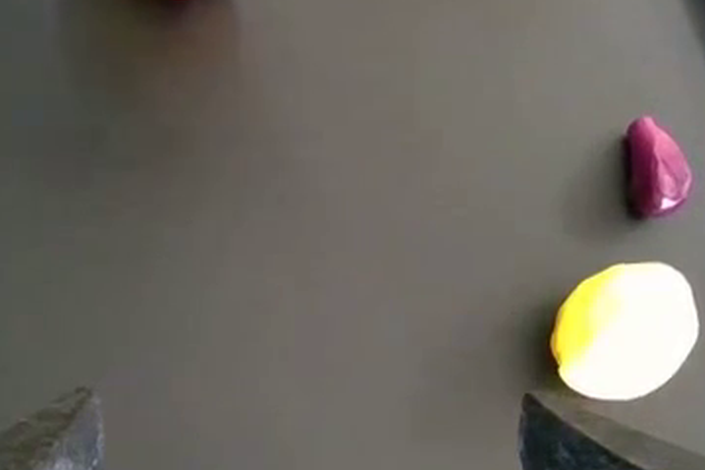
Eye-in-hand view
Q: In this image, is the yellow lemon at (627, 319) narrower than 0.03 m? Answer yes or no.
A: no
